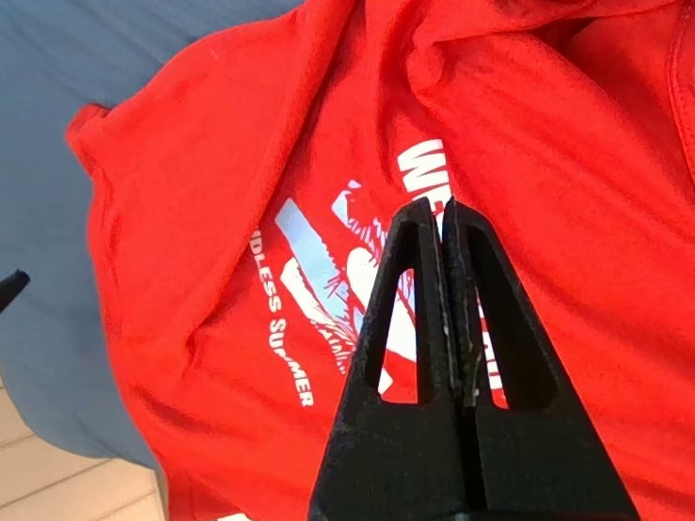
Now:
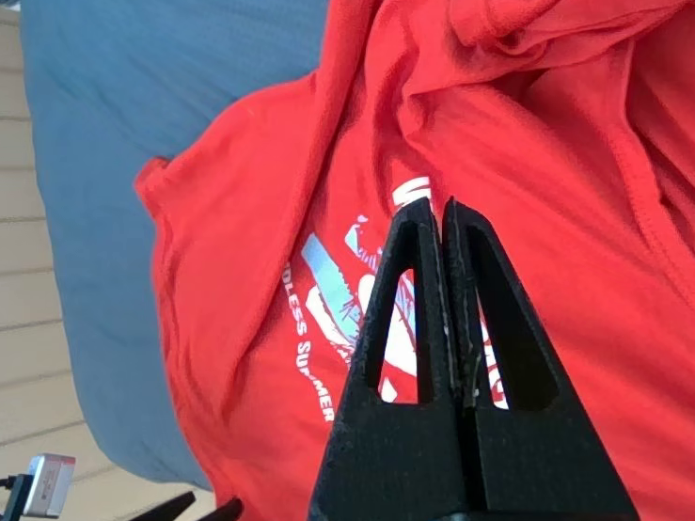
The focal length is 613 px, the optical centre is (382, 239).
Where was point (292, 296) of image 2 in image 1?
[264, 269]
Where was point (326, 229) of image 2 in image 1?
[308, 195]
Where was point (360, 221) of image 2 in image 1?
[352, 187]
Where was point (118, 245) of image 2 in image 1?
[46, 204]
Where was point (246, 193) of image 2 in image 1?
[208, 149]
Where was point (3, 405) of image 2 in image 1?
out of view
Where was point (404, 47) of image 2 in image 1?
out of view
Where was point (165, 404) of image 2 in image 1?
[108, 382]
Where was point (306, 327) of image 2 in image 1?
[280, 303]
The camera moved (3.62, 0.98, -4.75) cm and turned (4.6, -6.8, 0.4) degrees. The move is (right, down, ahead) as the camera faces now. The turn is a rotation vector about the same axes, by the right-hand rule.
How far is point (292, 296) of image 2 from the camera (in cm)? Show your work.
In image 1: (264, 269)
Lens distortion: small
With the camera's turn undone = (264, 269) rotated by (-4.6, 6.8, -0.4) degrees = (338, 318)
Parallax in x = 338 − 292 = 46 px
Pixels from centre = 338 − 382 = -44 px
Depth = (focal length × move right − pixels from centre × move ahead) ÷ parallax = (613 × 3.62 − (-44) × (-4.75)) ÷ 46 = (2219.06 − 209) ÷ 46 = 2010.06 ÷ 46 = 43.7 cm
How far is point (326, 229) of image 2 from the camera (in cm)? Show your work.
In image 1: (308, 195)
Lens distortion: small
With the camera's turn undone = (308, 195) rotated by (-4.6, 6.8, -0.4) degrees = (381, 245)
Parallax in x = 381 − 326 = 55 px
Pixels from centre = 381 − 382 = -1 px
Depth = (focal length × move right − pixels from centre × move ahead) ÷ parallax = (613 × 3.62 − (-1) × (-4.75)) ÷ 55 = (2219.06 − 4.75) ÷ 55 = 2214.31 ÷ 55 = 40.3 cm
